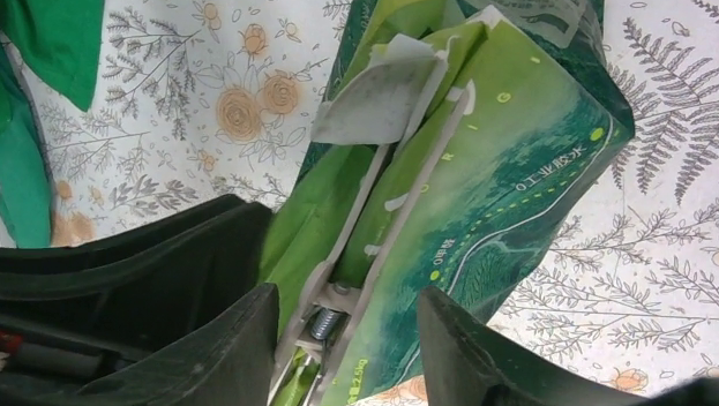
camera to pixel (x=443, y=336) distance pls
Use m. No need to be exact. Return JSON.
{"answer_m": 0.10}

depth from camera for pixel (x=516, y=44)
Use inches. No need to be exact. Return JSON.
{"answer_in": 5}

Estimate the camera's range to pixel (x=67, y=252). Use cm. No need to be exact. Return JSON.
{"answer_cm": 21}

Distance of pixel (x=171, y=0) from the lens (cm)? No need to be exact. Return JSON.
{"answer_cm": 36}

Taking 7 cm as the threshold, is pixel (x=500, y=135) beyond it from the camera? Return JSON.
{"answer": true}

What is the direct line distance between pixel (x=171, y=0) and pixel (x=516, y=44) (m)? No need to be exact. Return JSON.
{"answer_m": 0.30}

